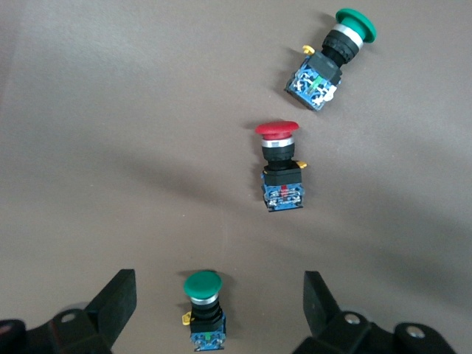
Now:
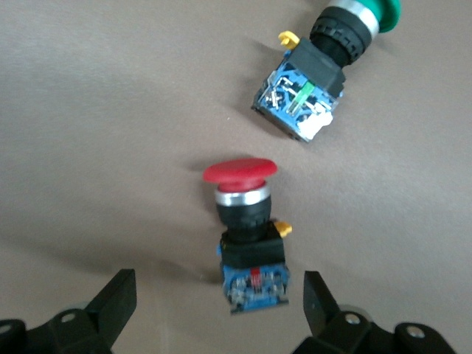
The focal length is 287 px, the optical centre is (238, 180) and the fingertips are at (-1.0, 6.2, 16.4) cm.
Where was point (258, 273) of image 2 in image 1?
[285, 188]
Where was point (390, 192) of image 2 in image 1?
[372, 145]
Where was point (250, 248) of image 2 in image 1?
[281, 173]
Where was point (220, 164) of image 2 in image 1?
[265, 124]
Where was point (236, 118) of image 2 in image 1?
[274, 96]
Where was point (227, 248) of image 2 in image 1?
[267, 173]
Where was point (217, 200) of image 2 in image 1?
[262, 144]
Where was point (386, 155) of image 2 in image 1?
[370, 121]
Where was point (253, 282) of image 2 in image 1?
[282, 194]
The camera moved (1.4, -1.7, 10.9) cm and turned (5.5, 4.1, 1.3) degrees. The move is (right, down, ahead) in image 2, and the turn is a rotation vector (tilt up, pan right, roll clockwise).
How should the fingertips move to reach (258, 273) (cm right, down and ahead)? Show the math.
Same point in image 1: (285, 188)
Lens distortion: small
With the camera's turn undone = (285, 188) rotated by (-5.5, -4.1, -1.3) degrees = (265, 215)
Disparity in y = 215 − 273 = -58 px
Pixels from centre = 215 − 180 = 35 px
Depth = (focal length × move down − pixels from centre × move ahead) ÷ disparity = (287 × (-1.7) − 35 × 10.9) ÷ (-58) = (-487.9 − 381.5) ÷ (-58) = -869.4 ÷ (-58) = 15.0 cm
Right of the camera = (x − centre x) × depth ÷ focal length = (258 − 238) × 15.0 ÷ 287 = 1.0 cm
Down from the camera = (y − centre y) × depth ÷ focal length = (273 − 180) × 15.0 ÷ 287 = 4.9 cm
Offset = (right, down, depth) − fingertips = (1.0, 4.9, 15.0) − (-1.0, 6.2, 16.4) = (2.0, -1.3, -1.4) cm
Would closing now pinch that exact spot? maybe
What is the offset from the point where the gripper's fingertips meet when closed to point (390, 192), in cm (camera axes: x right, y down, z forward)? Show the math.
Same point in image 1: (372, 145)
Lens distortion: small
With the camera's turn undone = (372, 145) rotated by (-5.5, -4.1, -1.3) degrees = (346, 171)
Disparity in x = 346 − 390 = -44 px
Pixels from centre = 346 − 238 = 108 px
Depth = (focal length × move right − pixels from centre × move ahead) ÷ disparity = (287 × 1.4 − 108 × 10.9) ÷ (-44) = (401.8 − 1177.2) ÷ (-44) = -775.4 ÷ (-44) = 17.6 cm
Right of the camera = (x − centre x) × depth ÷ focal length = (390 − 238) × 17.6 ÷ 287 = 9.3 cm
Down from the camera = (y − centre y) × depth ÷ focal length = (192 − 180) × 17.6 ÷ 287 = 0.7 cm
Offset = (right, down, depth) − fingertips = (9.3, 0.7, 17.6) − (-1.0, 6.2, 16.4) = (10.3, -5.5, 1.2) cm
Would closing now pinch that exact spot? no
